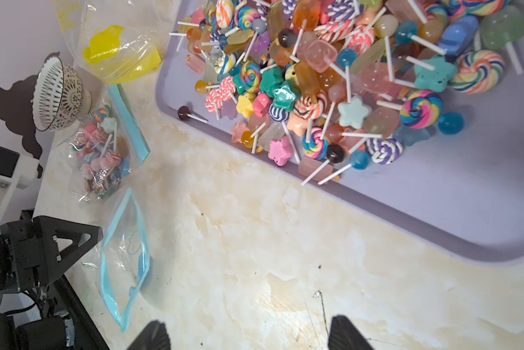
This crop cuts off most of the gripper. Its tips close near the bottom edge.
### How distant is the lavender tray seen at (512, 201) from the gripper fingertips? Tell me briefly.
It measures 178 mm.

